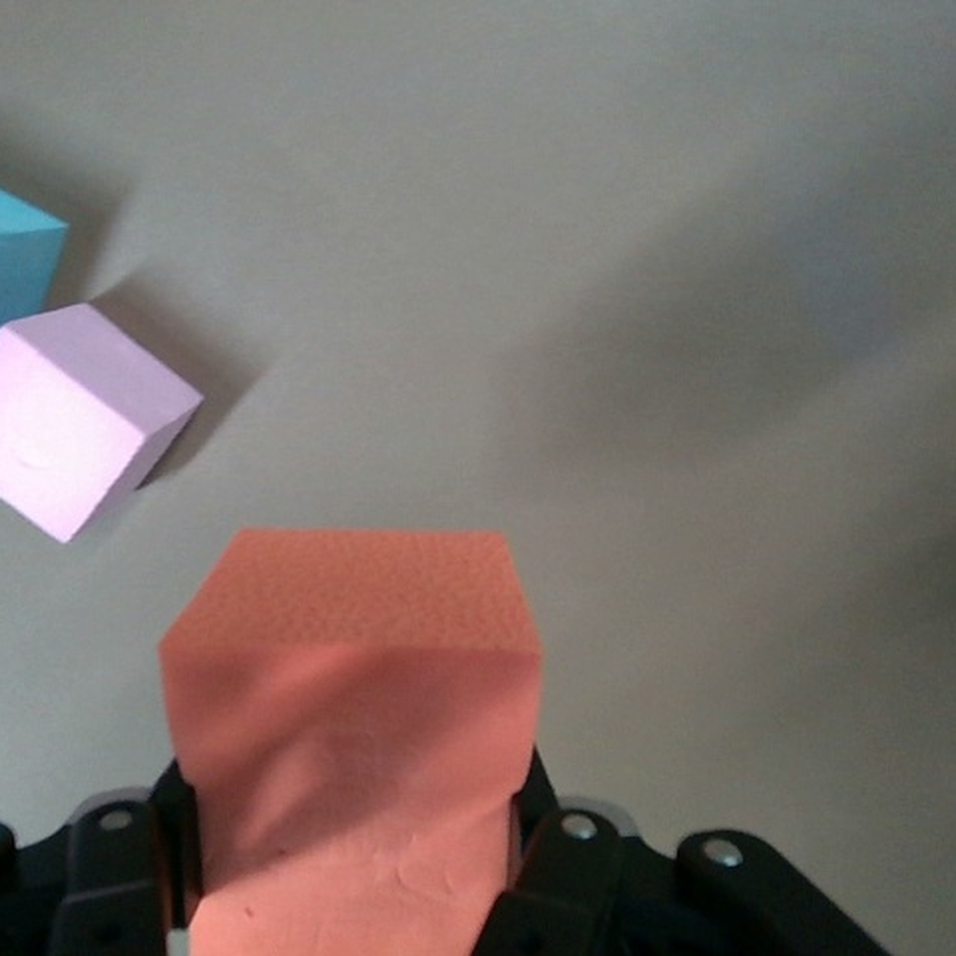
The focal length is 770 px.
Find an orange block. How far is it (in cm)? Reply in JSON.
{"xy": [351, 672], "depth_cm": 12.1}
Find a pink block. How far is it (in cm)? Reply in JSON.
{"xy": [62, 417], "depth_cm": 27.8}
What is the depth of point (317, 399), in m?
0.329
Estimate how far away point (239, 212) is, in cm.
30.4
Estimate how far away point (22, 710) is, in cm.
40.5
